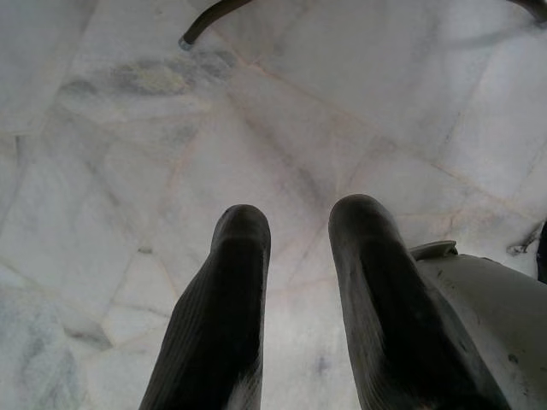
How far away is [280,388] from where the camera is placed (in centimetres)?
68.9

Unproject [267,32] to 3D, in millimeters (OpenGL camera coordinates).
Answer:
(-14, 339, -682)

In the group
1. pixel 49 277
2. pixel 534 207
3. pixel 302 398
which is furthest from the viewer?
pixel 49 277

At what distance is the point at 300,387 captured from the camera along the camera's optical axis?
2.242 feet

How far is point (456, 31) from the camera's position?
0.618 metres

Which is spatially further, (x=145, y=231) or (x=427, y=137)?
(x=145, y=231)

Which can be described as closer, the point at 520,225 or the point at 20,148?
the point at 520,225

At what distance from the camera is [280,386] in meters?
0.688

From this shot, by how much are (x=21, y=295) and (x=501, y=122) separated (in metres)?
1.049

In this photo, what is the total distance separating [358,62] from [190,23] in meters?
0.341

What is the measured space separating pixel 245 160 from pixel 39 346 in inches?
24.93

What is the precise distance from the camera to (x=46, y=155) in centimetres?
77.2

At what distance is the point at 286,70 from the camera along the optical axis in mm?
677

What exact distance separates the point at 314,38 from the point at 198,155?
319mm

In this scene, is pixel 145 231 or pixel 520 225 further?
pixel 145 231

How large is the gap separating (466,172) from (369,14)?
1.117 ft

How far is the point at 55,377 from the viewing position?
784 millimetres

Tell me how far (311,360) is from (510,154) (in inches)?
20.60

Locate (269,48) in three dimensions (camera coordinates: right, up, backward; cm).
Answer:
(-1.1, 30.7, -68.2)

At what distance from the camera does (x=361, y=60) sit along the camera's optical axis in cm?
65.2

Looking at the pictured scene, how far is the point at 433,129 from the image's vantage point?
0.628 meters

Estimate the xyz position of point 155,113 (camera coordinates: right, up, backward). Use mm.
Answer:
(-245, 188, -715)

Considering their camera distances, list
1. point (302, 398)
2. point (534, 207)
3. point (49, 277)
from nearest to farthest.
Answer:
point (534, 207), point (302, 398), point (49, 277)
